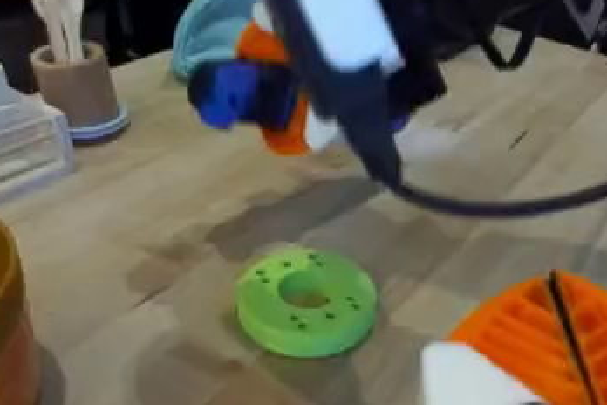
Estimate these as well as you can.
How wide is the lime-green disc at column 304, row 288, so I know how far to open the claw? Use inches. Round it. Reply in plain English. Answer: Edge to edge, the lime-green disc at column 304, row 288 spans 3 in.
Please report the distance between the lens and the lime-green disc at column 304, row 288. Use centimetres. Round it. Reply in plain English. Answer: The range from the camera to the lime-green disc at column 304, row 288 is 43 cm.
